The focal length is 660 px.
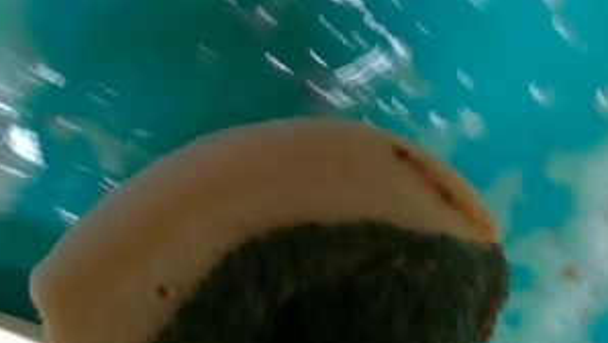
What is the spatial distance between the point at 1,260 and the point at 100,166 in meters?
0.033

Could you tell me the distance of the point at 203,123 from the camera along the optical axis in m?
0.153

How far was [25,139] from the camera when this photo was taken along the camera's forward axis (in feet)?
0.498

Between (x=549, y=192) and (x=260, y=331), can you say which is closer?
(x=260, y=331)

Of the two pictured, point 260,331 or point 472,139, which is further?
point 472,139

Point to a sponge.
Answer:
[284, 288]

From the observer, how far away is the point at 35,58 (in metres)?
0.148

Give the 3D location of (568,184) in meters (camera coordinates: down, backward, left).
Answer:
(0.003, -0.163, -0.066)

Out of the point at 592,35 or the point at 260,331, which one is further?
the point at 592,35

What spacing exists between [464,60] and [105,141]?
8.5 cm

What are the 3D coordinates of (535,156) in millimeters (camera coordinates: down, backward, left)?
(-4, -161, -57)

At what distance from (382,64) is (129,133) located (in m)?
0.060

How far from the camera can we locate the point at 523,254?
0.546 ft

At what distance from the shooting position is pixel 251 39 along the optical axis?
0.494 feet

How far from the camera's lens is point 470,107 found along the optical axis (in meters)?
0.157

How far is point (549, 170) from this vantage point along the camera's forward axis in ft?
0.531

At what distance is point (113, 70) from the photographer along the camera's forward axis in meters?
0.150
